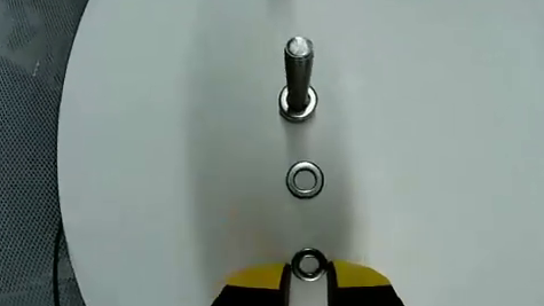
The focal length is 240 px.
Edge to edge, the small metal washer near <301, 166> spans 19 millimetres.
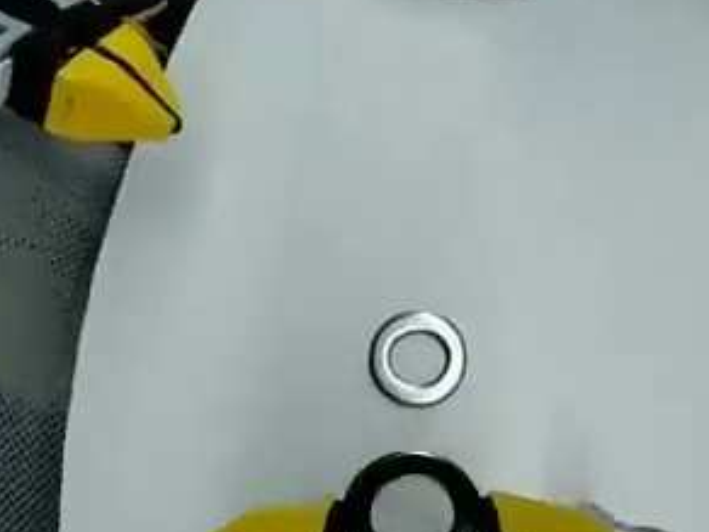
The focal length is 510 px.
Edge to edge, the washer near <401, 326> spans 36 millimetres.
